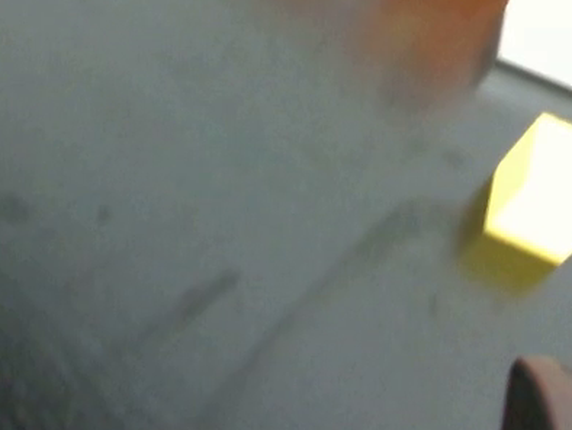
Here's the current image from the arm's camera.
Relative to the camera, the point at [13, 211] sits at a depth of 31.7 cm.
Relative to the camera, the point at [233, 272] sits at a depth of 33.2 cm.
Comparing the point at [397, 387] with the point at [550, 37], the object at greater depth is the point at [550, 37].
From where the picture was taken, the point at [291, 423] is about 30.7 cm away.
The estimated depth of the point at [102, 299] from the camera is 30.9 cm.
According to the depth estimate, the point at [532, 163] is 36.1 cm from the camera.
